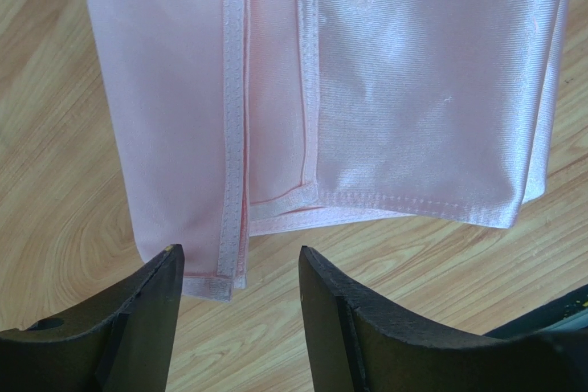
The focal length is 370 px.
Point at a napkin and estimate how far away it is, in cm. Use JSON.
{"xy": [387, 102], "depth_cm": 14.7}
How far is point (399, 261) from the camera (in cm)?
19.0
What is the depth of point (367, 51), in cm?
14.0
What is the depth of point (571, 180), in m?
0.166
